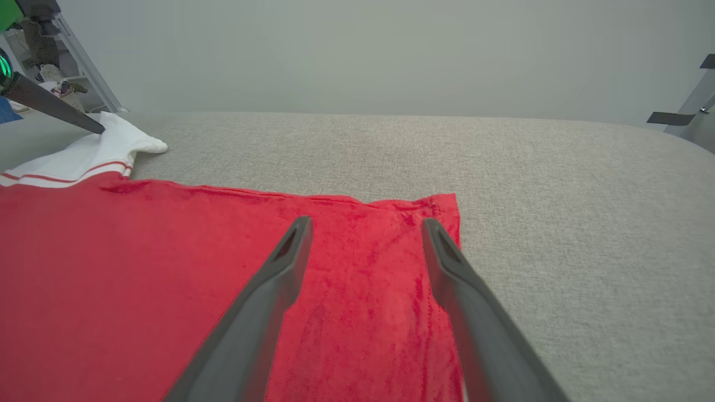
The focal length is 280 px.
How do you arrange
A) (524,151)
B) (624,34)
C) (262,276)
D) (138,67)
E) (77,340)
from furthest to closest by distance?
(138,67) → (624,34) → (524,151) → (77,340) → (262,276)

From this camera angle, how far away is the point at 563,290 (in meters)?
0.15

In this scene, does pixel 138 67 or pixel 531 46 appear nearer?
pixel 531 46

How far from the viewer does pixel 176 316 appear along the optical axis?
0.15 m

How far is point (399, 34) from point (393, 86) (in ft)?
0.28

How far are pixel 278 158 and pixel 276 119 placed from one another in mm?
97

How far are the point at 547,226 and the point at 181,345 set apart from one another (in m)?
0.23

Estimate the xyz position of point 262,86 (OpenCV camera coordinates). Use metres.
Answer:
(-0.187, -0.229, 0.554)

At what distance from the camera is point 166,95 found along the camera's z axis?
634 millimetres

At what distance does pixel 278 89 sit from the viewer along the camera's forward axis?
21.60 inches

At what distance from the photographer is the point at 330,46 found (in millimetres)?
466

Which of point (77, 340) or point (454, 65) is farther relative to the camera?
point (454, 65)

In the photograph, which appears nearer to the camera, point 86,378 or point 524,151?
point 86,378

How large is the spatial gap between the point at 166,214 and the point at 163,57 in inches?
21.06

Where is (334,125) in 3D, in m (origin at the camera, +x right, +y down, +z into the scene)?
(-0.023, -0.083, 0.312)

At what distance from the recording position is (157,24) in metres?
0.51

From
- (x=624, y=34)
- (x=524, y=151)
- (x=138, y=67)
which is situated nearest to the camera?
(x=524, y=151)

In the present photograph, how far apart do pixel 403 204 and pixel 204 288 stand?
0.449 ft

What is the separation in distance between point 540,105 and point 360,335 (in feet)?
1.63

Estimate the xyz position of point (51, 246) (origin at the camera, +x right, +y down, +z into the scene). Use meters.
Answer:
(-0.227, 0.036, 0.194)

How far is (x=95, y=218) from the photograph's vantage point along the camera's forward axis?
21.2cm

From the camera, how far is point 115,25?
534 millimetres

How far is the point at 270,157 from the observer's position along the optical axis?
0.26m
